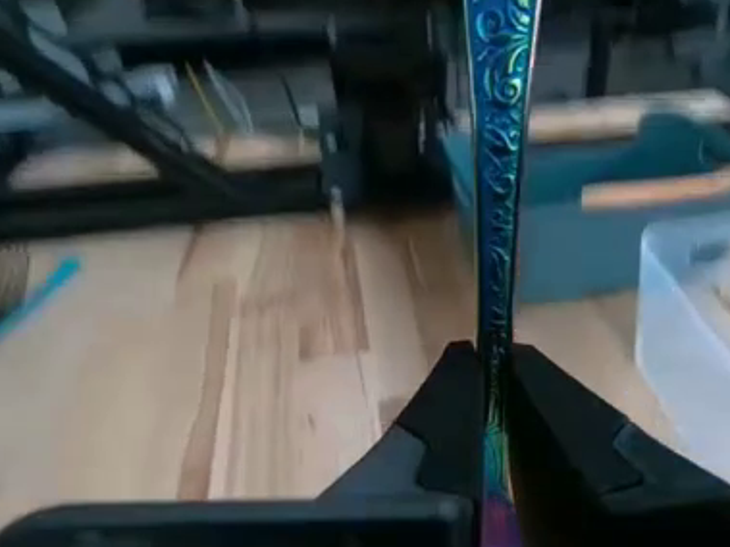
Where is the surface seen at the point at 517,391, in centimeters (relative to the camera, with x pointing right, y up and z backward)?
(2.1, -1.6, -8.6)

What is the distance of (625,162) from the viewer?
1.622 ft

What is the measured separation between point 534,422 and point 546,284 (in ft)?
1.118

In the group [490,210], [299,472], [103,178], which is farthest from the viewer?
[103,178]

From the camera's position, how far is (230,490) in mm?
319

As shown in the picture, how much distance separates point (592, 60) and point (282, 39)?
1986 mm

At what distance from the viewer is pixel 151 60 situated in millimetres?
873

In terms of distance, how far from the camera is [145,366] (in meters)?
0.398

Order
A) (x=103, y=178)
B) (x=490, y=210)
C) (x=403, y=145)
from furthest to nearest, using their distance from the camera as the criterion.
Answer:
(x=103, y=178) → (x=403, y=145) → (x=490, y=210)

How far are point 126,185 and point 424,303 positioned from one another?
0.974 ft

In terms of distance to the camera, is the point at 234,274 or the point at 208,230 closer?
the point at 234,274

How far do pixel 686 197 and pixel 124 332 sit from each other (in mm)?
366

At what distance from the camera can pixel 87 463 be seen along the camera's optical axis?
34.2 centimetres

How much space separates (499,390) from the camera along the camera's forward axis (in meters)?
0.091

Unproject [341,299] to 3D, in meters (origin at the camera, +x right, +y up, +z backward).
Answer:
(-0.014, -0.018, -0.438)

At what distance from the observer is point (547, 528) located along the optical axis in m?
0.072

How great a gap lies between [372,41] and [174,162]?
18.7 cm

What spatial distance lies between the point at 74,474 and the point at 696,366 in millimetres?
314

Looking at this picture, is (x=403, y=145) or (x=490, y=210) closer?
(x=490, y=210)

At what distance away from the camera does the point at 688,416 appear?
30.1 cm

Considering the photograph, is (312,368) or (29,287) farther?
(29,287)

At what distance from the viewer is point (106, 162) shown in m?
0.621

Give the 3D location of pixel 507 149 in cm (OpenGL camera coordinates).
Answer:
(1.8, 1.6, -7.8)
